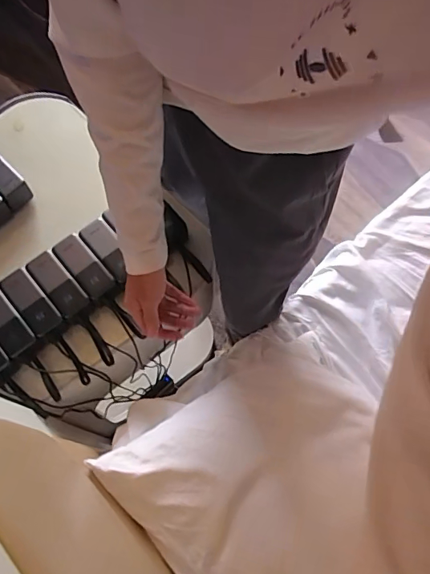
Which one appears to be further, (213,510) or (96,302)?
(96,302)

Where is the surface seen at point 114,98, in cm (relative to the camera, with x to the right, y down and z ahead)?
(-9.8, -18.0, 45.4)

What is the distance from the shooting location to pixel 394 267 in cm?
89.2

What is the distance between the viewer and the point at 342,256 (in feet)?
2.944

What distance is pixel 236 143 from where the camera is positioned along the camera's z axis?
0.473 metres

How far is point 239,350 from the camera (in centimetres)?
83.1

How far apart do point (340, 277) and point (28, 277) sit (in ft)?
1.843

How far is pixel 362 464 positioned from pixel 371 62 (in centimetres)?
53.0

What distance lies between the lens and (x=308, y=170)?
0.521 m

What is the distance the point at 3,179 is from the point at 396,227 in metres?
0.751

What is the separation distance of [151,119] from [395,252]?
60.8 centimetres

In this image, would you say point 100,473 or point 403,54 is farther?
point 100,473

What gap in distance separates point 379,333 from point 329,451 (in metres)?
0.278

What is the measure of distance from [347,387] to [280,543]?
0.867 ft

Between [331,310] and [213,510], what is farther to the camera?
[331,310]

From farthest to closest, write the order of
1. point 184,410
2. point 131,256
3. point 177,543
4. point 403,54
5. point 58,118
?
point 58,118, point 184,410, point 177,543, point 131,256, point 403,54

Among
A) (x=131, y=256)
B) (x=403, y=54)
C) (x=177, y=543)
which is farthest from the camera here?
(x=177, y=543)

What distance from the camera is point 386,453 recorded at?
0.967ft

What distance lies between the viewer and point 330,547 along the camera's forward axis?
545 mm

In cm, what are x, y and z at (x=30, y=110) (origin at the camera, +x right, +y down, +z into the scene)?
(-38.5, -36.1, 96.5)

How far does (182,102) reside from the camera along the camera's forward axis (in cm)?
46.5

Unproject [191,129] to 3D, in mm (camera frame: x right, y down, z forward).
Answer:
(-28, -175, 530)

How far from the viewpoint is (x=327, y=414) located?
68.5 centimetres
